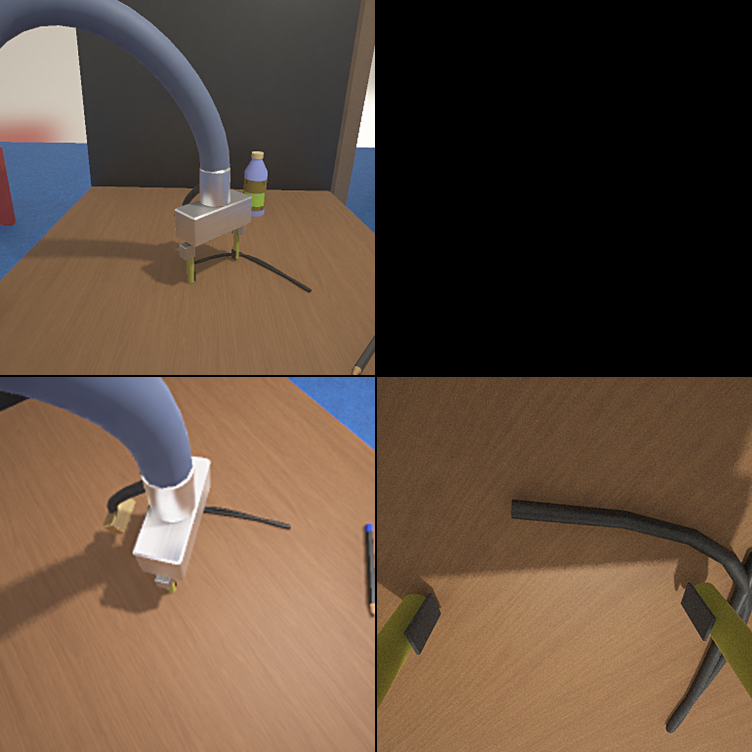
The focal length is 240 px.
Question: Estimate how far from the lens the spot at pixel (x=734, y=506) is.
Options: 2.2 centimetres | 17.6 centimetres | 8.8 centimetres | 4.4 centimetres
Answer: 8.8 centimetres

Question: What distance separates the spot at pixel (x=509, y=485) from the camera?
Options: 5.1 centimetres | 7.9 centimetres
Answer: 7.9 centimetres

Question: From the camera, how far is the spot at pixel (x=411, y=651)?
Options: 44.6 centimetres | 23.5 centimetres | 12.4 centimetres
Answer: 12.4 centimetres

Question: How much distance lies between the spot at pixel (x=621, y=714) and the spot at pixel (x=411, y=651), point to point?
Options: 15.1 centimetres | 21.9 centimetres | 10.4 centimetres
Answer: 15.1 centimetres

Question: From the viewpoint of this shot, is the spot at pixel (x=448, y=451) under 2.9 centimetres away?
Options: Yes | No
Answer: No

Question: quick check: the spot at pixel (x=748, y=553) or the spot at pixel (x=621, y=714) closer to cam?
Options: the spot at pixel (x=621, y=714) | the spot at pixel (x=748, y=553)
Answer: the spot at pixel (x=748, y=553)

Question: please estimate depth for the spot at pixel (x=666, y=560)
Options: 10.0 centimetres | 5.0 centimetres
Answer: 10.0 centimetres

